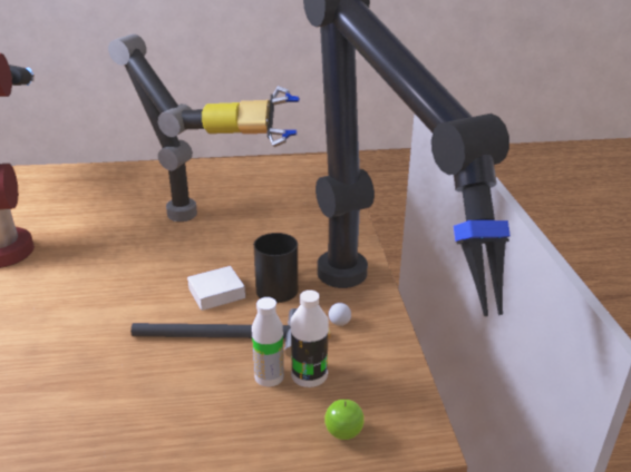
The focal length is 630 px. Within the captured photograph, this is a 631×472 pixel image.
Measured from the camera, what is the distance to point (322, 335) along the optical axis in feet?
3.378

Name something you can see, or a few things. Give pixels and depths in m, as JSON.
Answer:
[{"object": "hammer", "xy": [205, 331], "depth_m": 1.172}, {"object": "ball", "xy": [340, 314], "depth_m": 1.190}, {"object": "bottle", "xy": [268, 344], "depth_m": 1.030}, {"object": "box", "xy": [216, 287], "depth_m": 1.271}]

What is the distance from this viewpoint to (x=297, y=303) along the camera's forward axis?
1.277 m

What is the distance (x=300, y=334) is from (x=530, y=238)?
0.465 m

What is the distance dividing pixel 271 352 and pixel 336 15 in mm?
581

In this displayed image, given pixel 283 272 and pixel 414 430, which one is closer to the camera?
pixel 414 430

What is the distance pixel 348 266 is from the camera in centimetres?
131.7

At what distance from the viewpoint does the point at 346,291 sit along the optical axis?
1312 mm

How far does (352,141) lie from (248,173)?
653mm

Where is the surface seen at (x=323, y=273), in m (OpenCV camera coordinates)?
(0.018, 0.078, 1.317)

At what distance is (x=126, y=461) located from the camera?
0.952 metres

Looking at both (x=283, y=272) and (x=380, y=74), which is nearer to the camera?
(x=380, y=74)

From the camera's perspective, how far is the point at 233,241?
1.479 m

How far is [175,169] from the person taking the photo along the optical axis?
4.895 feet

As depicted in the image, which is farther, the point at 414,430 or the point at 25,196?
the point at 25,196

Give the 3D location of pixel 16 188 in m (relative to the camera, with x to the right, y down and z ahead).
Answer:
(-0.637, -0.101, 1.385)

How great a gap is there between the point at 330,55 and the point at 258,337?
51.1 centimetres

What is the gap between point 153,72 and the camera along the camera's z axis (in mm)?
1378
